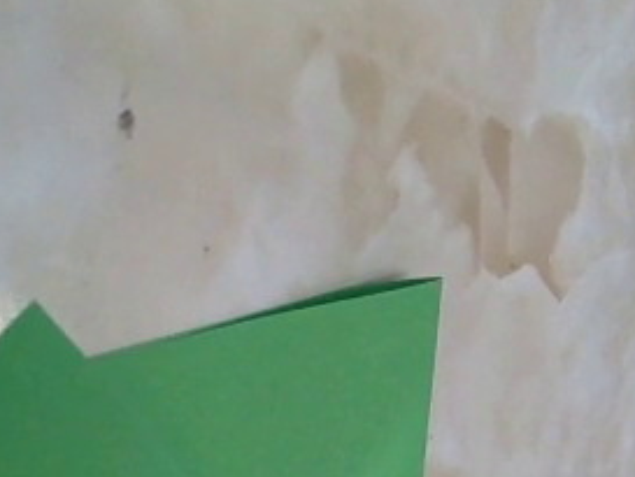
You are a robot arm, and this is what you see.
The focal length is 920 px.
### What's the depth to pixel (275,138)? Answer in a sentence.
The picture puts pixel (275,138) at a depth of 95 millimeters.

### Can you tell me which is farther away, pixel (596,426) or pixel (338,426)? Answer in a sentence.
Out of pixel (596,426) and pixel (338,426), the one further from the camera is pixel (596,426).

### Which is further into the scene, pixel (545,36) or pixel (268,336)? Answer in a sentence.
Looking at pixel (545,36) and pixel (268,336), the one further back is pixel (545,36).

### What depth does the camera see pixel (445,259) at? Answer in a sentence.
The camera sees pixel (445,259) at a depth of 129 millimeters.

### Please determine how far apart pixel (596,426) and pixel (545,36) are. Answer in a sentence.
The Euclidean distance from pixel (596,426) to pixel (545,36) measures 87 millimeters.

